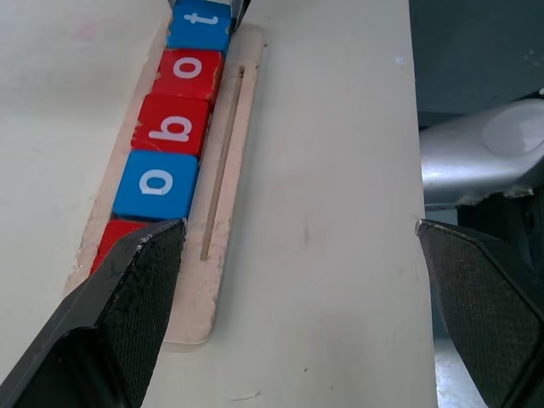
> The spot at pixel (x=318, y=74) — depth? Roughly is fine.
7in
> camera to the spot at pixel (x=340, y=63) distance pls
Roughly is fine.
7in
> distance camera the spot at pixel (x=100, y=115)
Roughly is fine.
7in
